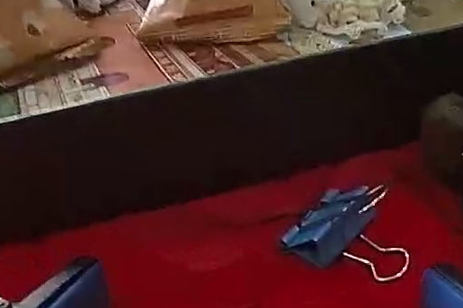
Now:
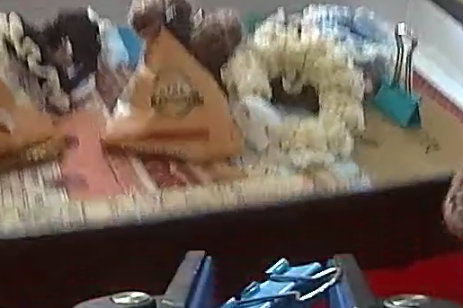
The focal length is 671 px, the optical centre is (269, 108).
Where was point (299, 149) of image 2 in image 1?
[350, 21]
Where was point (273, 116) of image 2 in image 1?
out of view
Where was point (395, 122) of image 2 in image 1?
out of view
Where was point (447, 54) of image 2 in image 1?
out of view
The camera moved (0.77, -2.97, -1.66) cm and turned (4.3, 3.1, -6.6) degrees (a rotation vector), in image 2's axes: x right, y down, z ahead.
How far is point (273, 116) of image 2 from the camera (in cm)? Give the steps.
In image 1: out of view, so can't triangulate
Depth by eye ≈ 28.4 cm
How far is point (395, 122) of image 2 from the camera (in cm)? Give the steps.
In image 1: out of view, so can't triangulate
Depth by eye ≈ 32.6 cm
